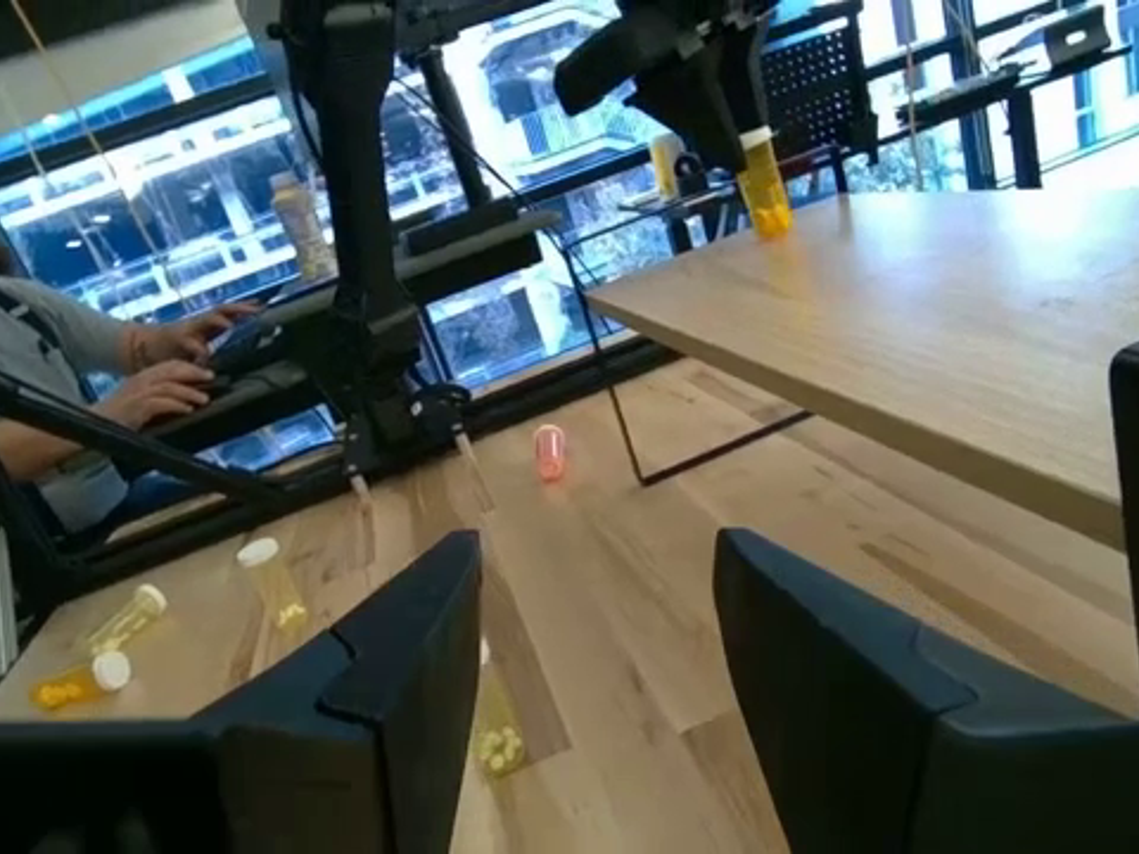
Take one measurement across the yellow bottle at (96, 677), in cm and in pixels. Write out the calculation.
Physical size: about 7.0 cm
Opposite edges: (38, 704), (129, 663)
Size in the image = sqrt((129 - 38)^2 + (704 - 663)^2) = 100 px
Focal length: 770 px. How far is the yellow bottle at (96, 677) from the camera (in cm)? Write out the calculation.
Distance from the camera = focal length * physical size / size in the image = 770 * 7.0 / 100 = 53.9 cm
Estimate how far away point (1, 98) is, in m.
2.64
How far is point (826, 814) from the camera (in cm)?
7.5
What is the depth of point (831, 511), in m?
0.45
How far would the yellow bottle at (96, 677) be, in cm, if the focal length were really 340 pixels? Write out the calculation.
Distance from the camera = focal length * physical size / size in the image = 340 * 7.0 / 100 = 23.8 cm
